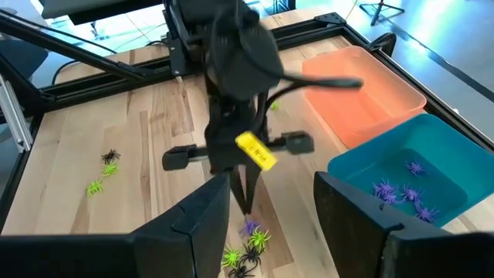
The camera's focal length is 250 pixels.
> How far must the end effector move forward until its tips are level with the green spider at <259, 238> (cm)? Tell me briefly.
17.1 cm along the approach axis.
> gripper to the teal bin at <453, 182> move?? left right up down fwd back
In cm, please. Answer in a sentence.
You'd move 27.6 cm right, 12.7 cm down and 21.3 cm forward.
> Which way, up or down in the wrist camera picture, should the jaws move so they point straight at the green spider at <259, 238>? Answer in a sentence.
Camera frame says down.
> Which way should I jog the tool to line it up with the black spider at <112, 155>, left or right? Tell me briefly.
Left, I think.
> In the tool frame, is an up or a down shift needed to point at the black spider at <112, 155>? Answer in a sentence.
For pointing at the black spider at <112, 155>, the required vertical shift in the gripper frame is down.
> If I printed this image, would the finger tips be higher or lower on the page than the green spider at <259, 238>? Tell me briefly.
The finger tips are higher in the image.
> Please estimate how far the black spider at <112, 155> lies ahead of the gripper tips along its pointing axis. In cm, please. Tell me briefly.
31.5 cm in the pointing direction.
